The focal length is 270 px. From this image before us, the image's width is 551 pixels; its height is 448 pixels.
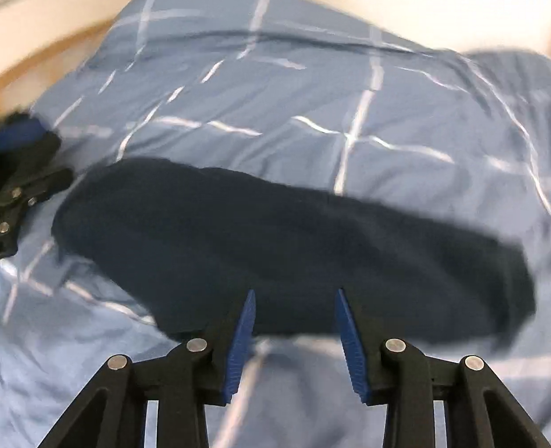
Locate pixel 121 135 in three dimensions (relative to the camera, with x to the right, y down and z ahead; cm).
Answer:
(-23.9, -13.3, 35.9)

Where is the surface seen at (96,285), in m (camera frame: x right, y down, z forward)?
(-0.174, 0.059, 0.220)

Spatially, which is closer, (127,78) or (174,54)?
(127,78)

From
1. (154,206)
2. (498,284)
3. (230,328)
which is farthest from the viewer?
(154,206)

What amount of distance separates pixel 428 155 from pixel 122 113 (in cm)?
49.6

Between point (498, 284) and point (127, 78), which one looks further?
point (127, 78)

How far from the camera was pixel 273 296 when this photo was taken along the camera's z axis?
0.615 ft

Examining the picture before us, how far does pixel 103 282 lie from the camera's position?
22.3 cm

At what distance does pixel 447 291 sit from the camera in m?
0.184

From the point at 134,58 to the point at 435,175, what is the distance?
0.814 m

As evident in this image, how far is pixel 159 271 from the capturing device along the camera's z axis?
8.11 inches

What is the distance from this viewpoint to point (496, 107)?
0.391 metres

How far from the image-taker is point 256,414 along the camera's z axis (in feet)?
0.489

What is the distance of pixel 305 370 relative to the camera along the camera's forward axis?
0.165m

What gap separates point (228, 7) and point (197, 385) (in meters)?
0.787

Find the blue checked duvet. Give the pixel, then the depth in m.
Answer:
(335, 103), 0.360 m

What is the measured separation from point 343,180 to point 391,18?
850 millimetres

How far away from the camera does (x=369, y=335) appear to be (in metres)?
0.081
